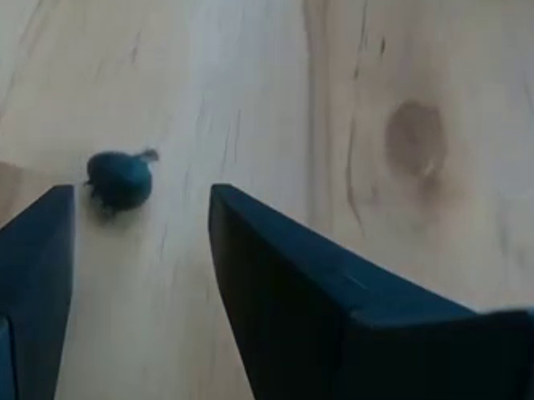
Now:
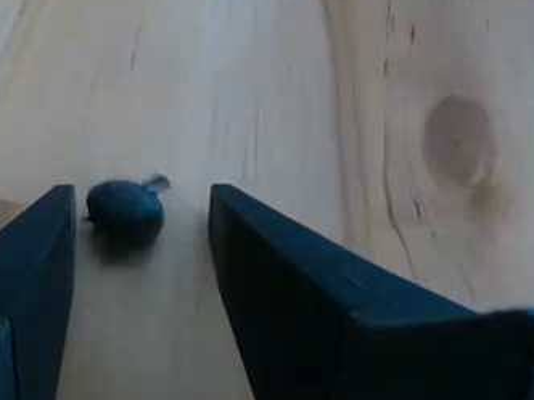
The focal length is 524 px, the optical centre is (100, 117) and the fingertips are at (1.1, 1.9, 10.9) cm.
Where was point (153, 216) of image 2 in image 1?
[143, 181]
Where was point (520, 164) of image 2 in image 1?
[469, 164]
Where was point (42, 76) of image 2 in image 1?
[53, 66]
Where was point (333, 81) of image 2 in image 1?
[309, 83]
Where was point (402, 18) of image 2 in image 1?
[375, 33]
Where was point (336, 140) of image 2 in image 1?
[308, 134]
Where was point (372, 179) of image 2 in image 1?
[336, 167]
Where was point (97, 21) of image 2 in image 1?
[103, 22]
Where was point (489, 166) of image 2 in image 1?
[440, 162]
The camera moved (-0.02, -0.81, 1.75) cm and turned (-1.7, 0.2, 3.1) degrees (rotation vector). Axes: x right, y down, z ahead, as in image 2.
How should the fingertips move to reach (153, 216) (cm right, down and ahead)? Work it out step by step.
Same point in image 1: (143, 181)
Lens distortion: small
Corrected for the turn = (143, 181) rotated by (1.7, -0.2, -3.1) degrees = (144, 163)
Parallax in y = 163 − 216 = -53 px
Pixels from centre = 163 − 117 = 46 px
Depth = (focal length × move down − pixels from centre × move ahead) ÷ parallax = (524 × (-0.81) − 46 × 1.75) ÷ (-53) = (-424.44 − 80.5) ÷ (-53) = -504.94 ÷ (-53) = 9.5 cm
Right of the camera = (x − centre x) × depth ÷ focal length = (153 − 100) × 9.5 ÷ 524 = 1.0 cm
Down from the camera = (y − centre y) × depth ÷ focal length = (216 − 117) × 9.5 ÷ 524 = 1.8 cm
From the fingertips = (right, down, depth) − fingertips = (1.0, 1.8, 9.5) − (1.1, 1.9, 10.9) = (-0.1, -0.1, -1.4) cm
Between the fingers? yes
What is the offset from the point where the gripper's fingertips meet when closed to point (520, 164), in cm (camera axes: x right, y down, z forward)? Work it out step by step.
Same point in image 1: (469, 164)
Lens distortion: small
Corrected for the turn = (469, 164) rotated by (1.7, -0.2, -3.1) degrees = (467, 128)
Parallax in x = 467 − 520 = -53 px
Pixels from centre = 467 − 100 = 367 px
Depth = (focal length × move right − pixels from centre × move ahead) ÷ parallax = (524 × (-0.02) − 367 × 1.75) ÷ (-53) = (-10.48 − 642.25) ÷ (-53) = -652.73 ÷ (-53) = 12.3 cm
Right of the camera = (x − centre x) × depth ÷ focal length = (520 − 100) × 12.3 ÷ 524 = 9.9 cm
Down from the camera = (y − centre y) × depth ÷ focal length = (164 − 117) × 12.3 ÷ 524 = 1.1 cm
From the fingertips = (right, down, depth) − fingertips = (9.9, 1.1, 12.3) − (1.1, 1.9, 10.9) = (8.8, -0.8, 1.4) cm
Between the fingers? no
